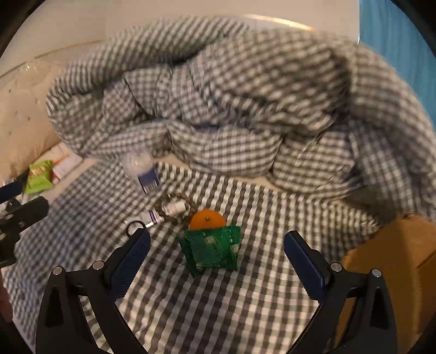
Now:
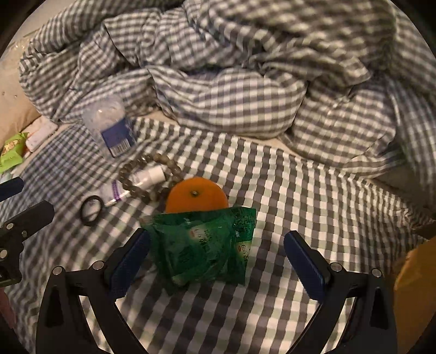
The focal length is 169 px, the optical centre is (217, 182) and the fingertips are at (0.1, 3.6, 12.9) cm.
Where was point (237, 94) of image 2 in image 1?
[231, 148]
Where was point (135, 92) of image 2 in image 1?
[156, 142]
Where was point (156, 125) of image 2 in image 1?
[174, 170]
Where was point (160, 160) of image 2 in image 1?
[180, 196]
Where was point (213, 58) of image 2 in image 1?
[214, 120]
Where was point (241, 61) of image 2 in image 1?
[234, 121]
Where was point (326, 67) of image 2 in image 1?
[293, 125]
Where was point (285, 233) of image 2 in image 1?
[262, 241]
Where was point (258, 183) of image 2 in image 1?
[245, 211]
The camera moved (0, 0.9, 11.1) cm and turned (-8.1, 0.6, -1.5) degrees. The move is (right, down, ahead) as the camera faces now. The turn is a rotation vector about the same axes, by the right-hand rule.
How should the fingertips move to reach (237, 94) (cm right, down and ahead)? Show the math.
Match in image 1: (231, 148)
Lens distortion: too large to triangulate
Depth ~ 21.5 cm
Right of the camera ~ 2.7 cm
Down from the camera ~ -12.6 cm
Offset = (right, down, depth) - fingertips = (2.7, -12.6, 21.5) - (0.1, 3.6, 12.9) = (2.6, -16.2, 8.6) cm
Between the fingers? no
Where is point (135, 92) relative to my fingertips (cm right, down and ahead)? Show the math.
Match in image 1: (156, 142)
Lens distortion: too large to triangulate
Depth ~ 24.0 cm
Right of the camera ~ -14.6 cm
Down from the camera ~ -15.8 cm
Offset = (right, down, depth) - fingertips = (-14.6, -15.8, 24.0) - (0.1, 3.6, 12.9) = (-14.7, -19.4, 11.1) cm
Between the fingers? no
